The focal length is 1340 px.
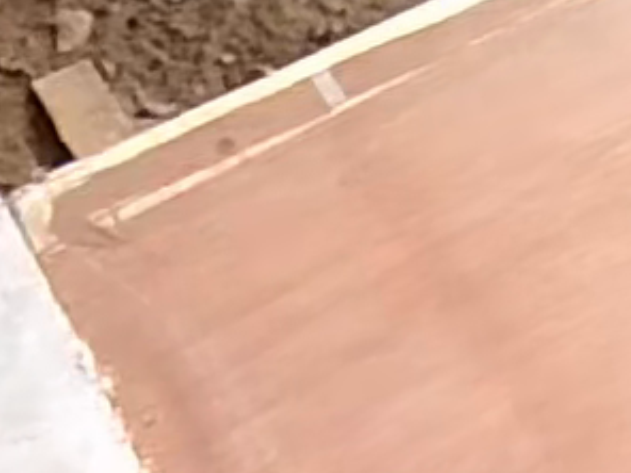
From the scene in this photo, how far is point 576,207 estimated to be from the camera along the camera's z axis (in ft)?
1.649

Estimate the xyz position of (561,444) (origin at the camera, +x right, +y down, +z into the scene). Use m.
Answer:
(0.084, 0.070, 0.466)

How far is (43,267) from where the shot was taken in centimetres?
49.5

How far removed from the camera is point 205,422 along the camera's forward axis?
47.0 cm

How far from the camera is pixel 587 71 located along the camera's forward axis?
0.530 m

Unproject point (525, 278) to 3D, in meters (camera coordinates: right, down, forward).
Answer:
(0.076, 0.015, 0.490)

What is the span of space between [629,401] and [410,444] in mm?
78

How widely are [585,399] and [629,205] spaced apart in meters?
0.079

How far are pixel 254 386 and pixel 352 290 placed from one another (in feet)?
0.166

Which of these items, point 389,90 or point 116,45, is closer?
point 389,90

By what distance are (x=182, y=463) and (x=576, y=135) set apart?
19.3cm

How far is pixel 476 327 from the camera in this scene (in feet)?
1.587

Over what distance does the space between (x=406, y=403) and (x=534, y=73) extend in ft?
0.475

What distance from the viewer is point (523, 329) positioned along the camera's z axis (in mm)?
482

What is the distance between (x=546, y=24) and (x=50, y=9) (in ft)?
1.002

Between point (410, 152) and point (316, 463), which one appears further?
point (410, 152)

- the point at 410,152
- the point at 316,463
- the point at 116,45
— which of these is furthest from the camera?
the point at 116,45

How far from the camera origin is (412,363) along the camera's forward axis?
47.9 cm

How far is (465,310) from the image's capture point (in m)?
0.487

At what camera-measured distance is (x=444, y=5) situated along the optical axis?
1.883ft

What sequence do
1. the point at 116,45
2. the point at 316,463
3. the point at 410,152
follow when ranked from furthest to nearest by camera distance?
the point at 116,45 > the point at 410,152 > the point at 316,463

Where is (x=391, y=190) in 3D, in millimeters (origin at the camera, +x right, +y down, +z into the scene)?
(28, -17, 507)
